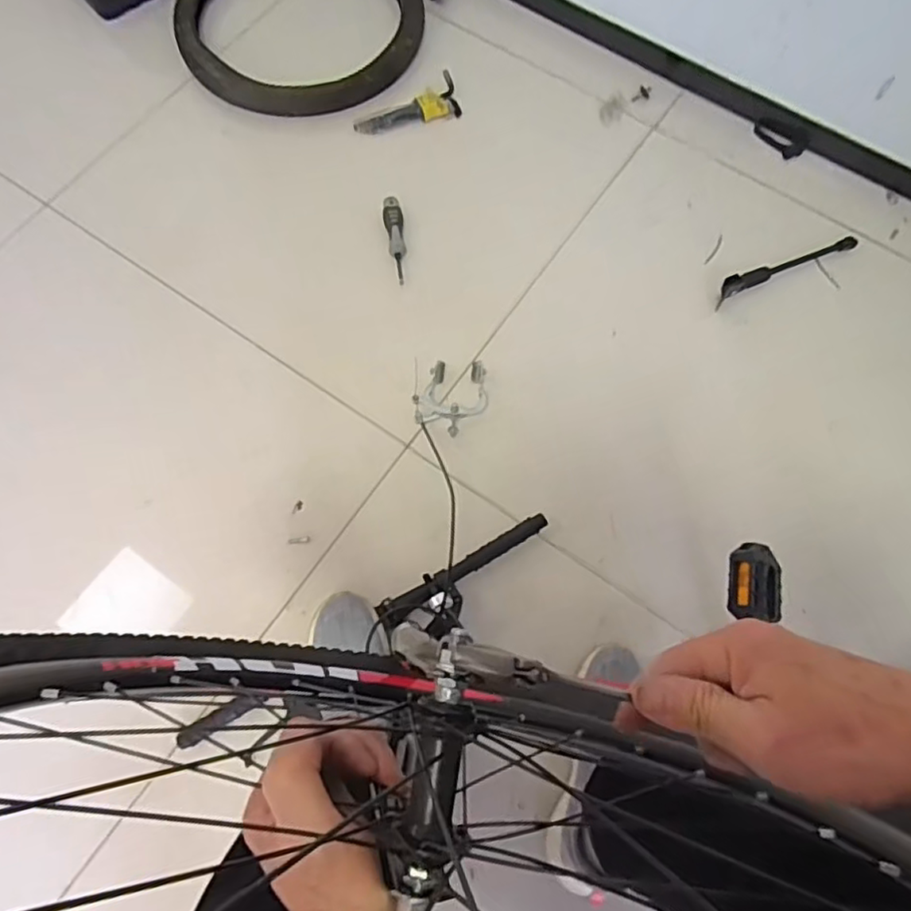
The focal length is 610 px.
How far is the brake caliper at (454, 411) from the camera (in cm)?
95.6
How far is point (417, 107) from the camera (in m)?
1.115
